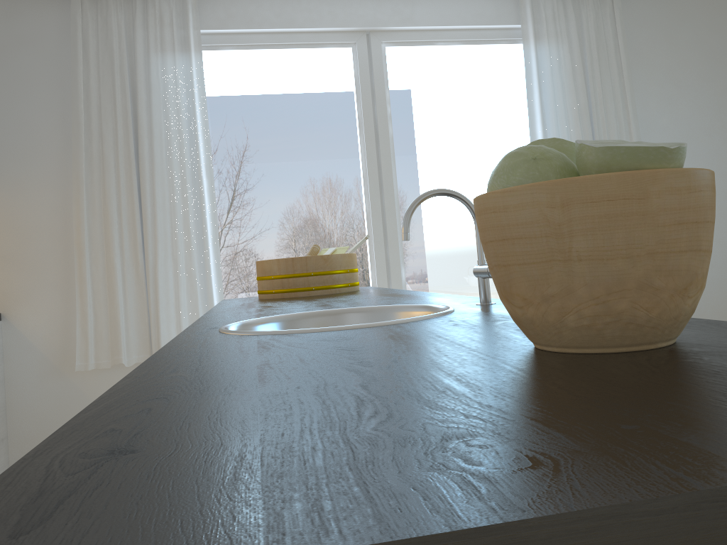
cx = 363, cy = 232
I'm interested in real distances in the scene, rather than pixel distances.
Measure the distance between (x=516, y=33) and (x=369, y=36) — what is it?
3.12 feet

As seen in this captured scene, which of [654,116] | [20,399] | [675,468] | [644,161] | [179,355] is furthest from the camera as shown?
[654,116]

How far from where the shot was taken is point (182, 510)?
0.24m

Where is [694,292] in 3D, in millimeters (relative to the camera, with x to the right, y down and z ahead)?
(264, 48, 502)

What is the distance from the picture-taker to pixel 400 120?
3871 mm

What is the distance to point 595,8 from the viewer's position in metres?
3.98

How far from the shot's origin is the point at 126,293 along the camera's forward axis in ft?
11.0

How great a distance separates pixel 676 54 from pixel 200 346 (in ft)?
13.9

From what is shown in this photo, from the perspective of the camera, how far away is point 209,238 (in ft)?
11.4

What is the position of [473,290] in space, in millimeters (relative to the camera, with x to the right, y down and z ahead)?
(682, 357, 3879)

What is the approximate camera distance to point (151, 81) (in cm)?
345

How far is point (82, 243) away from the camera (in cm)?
334

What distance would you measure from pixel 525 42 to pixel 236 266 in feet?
7.36

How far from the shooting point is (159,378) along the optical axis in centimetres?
58

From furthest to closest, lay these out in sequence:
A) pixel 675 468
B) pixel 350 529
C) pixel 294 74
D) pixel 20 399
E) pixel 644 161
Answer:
pixel 294 74, pixel 20 399, pixel 644 161, pixel 675 468, pixel 350 529

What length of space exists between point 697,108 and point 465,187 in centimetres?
166

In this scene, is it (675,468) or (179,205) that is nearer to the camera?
(675,468)

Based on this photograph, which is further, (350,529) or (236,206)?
(236,206)

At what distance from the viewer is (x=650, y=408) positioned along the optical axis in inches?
13.0

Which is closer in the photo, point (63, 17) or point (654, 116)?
point (63, 17)

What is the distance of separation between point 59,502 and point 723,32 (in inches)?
193

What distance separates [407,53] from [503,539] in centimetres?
390

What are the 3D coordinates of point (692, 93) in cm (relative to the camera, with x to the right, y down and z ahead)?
(216, -92, 413)
